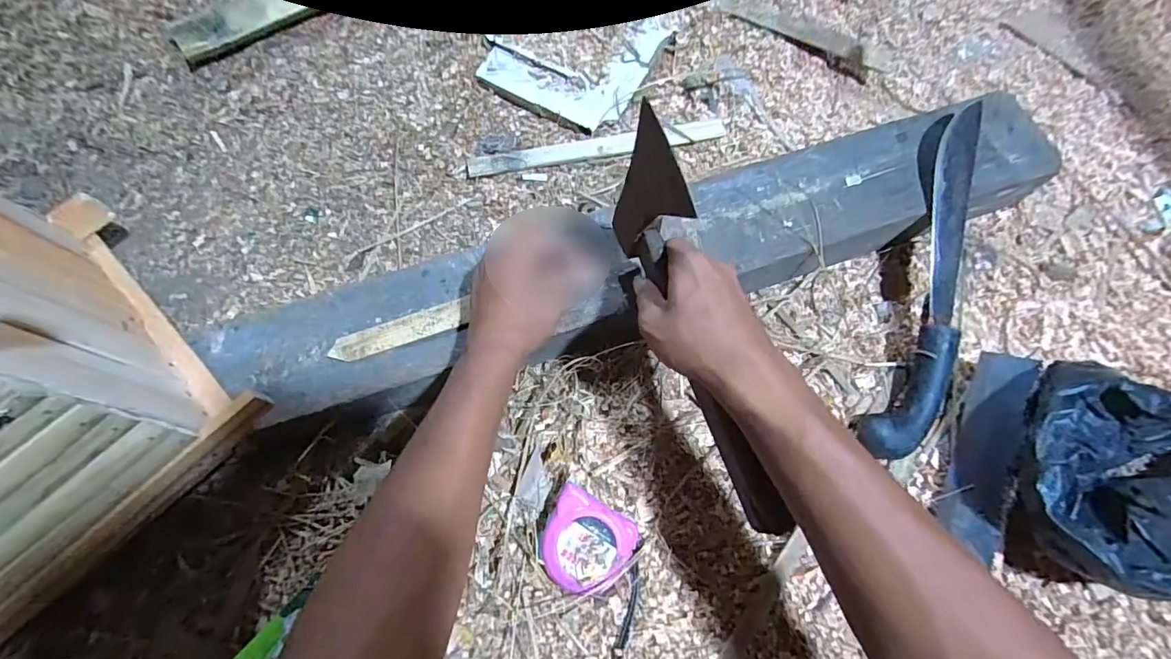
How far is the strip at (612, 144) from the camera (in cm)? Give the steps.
Opposite edges: (466, 170), (725, 128)
Real size ≈ 30.4 cm
Size in the image = √((725 - 466)² + (170 - 128)²) = 262 px
Focal length ≈ 500 px
Distance = focal length × real size / size in the image = 500 × 30.4 / 262 = 58.0 cm
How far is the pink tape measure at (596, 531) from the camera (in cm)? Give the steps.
Opposite edges: (548, 516), (629, 568)
Real size ≈ 8.3 cm
Size in the image = √((629 - 548)² + (568 - 516)²) = 96 px
Distance = focal length × real size / size in the image = 500 × 8.3 / 96 = 43.2 cm
